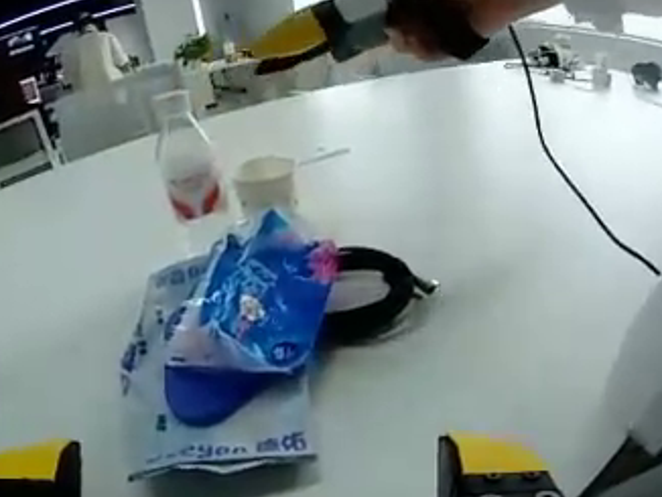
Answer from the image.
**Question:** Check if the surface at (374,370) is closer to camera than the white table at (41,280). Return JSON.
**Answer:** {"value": true}

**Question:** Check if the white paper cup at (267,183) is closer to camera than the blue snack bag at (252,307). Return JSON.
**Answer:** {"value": false}

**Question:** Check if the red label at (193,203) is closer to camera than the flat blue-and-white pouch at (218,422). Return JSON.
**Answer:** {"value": false}

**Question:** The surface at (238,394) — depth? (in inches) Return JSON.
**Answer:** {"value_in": 10.1}

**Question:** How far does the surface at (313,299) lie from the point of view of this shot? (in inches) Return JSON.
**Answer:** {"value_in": 12.1}

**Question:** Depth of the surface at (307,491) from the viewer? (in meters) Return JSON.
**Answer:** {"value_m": 0.203}

